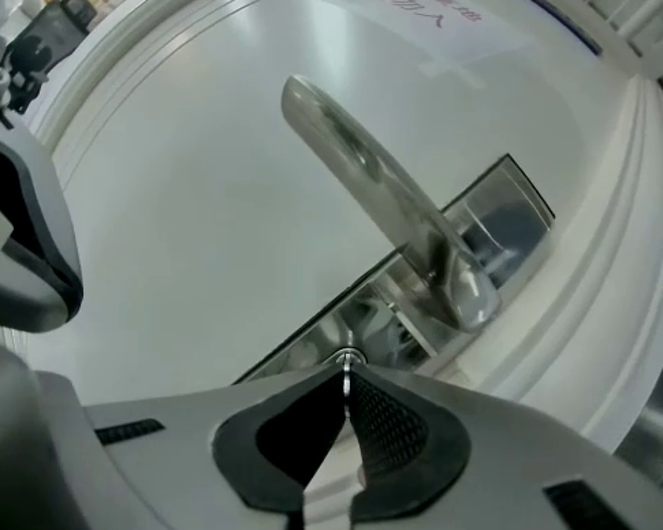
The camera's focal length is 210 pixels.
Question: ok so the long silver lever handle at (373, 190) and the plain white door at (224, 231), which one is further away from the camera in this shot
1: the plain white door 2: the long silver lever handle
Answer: 1

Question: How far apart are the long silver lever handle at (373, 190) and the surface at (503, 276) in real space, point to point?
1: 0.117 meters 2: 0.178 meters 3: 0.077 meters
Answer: 1

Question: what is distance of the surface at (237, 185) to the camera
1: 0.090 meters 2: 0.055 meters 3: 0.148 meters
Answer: 3

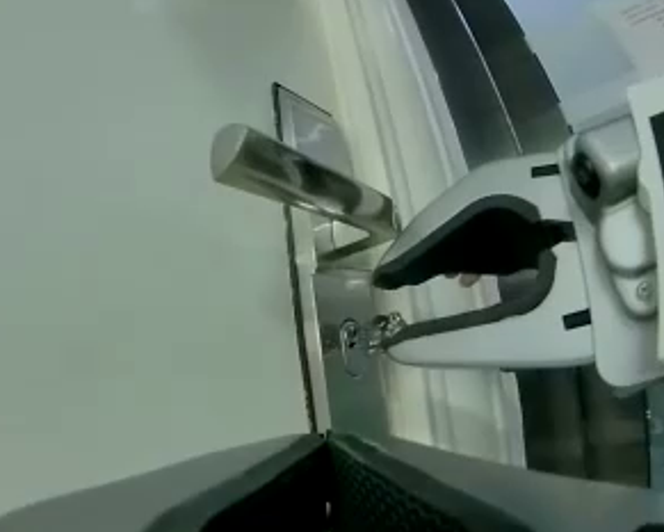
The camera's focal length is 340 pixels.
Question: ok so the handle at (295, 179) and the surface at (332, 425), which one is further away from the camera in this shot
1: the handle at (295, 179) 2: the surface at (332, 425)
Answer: 2

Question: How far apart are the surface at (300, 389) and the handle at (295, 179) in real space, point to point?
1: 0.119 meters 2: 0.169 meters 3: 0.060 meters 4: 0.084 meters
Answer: 1

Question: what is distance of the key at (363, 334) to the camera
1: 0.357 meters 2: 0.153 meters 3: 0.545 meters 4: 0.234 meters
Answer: 4

